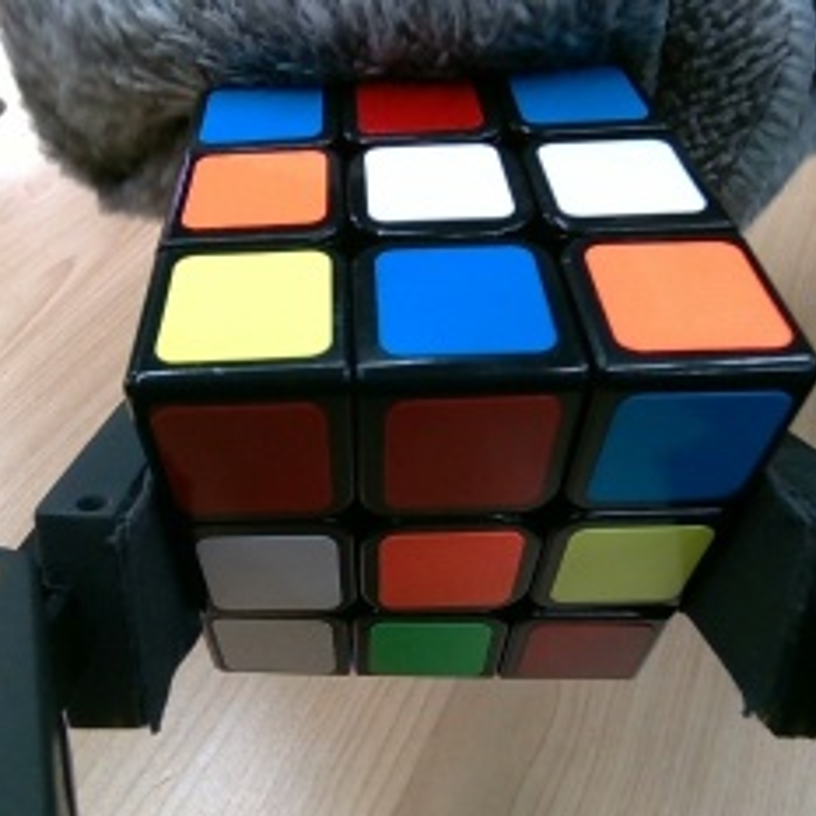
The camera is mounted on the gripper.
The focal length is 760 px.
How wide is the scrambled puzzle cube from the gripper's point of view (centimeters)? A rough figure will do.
6 centimeters
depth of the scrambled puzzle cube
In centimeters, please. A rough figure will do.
7 centimeters
